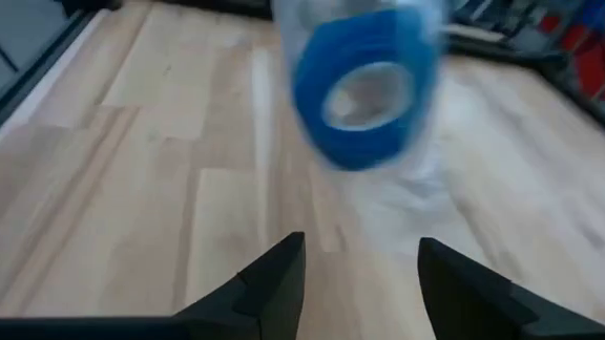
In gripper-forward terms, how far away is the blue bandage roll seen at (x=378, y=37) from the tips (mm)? 33 mm
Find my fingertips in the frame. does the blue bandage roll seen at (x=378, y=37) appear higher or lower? Higher
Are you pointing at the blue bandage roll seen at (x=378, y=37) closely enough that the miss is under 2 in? No
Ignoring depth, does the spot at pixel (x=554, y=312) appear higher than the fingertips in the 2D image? No
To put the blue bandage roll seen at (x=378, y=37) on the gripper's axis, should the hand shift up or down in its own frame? Up
